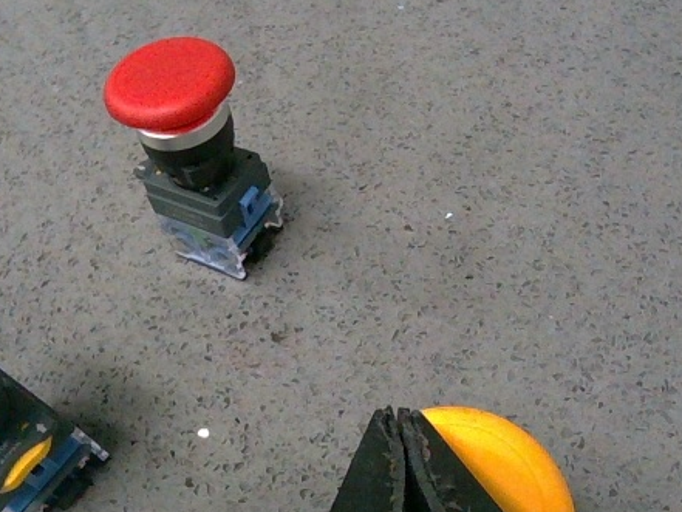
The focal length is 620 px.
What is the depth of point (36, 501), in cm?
16.5
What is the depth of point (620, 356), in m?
0.187
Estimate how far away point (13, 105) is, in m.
0.292
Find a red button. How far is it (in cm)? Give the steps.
Position in the image: (167, 87)
Edge pixels: (105, 85), (231, 85)
Apparent span = 231 - 105 = 126 px
Actual span ≈ 3.5 cm
Depth = focal length * actual span / apparent span = 620 * 3.5 / 126 = 17.2 cm
